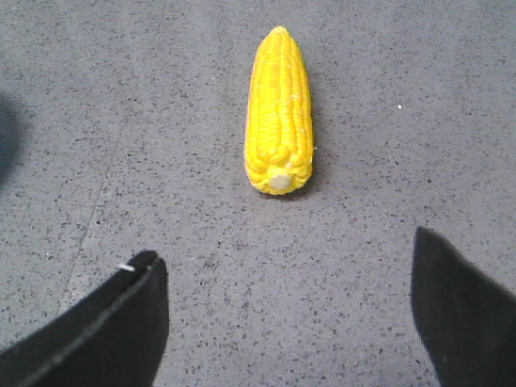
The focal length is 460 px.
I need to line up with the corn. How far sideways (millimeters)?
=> Left 7 mm
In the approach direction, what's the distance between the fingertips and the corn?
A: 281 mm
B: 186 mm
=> B
